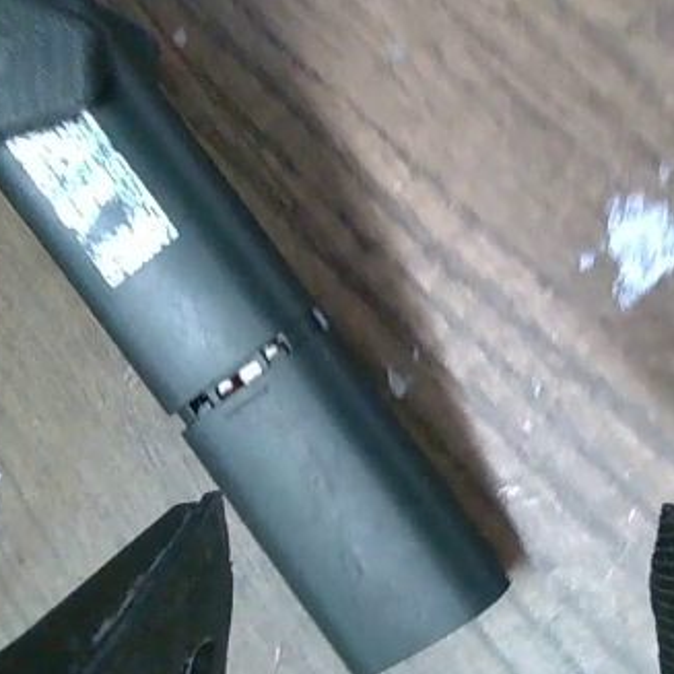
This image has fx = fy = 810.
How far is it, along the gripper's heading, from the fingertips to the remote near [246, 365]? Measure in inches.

In the gripper's forward direction, the gap from the tips to the remote near [246, 365] measures 2.3in.

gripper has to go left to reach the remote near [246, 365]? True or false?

True

